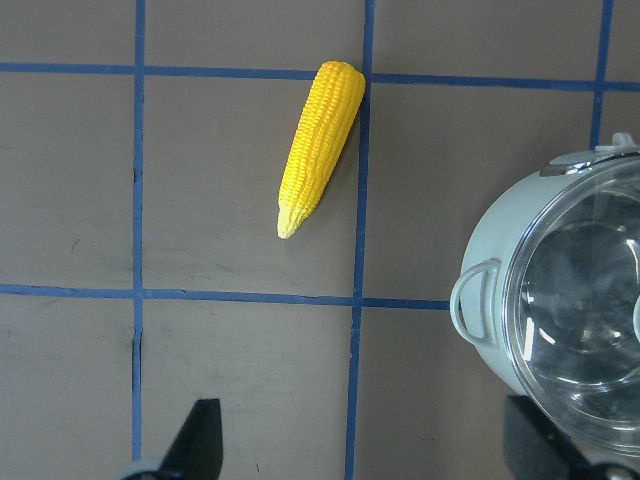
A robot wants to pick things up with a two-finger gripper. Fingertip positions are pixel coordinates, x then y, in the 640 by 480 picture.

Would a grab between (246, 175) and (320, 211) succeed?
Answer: No

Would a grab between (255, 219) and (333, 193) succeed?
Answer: No

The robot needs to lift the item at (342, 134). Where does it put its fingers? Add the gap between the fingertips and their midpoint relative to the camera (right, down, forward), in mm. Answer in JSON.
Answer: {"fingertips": [[283, 142], [346, 167]], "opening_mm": 69, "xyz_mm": [-9, -86, 475]}

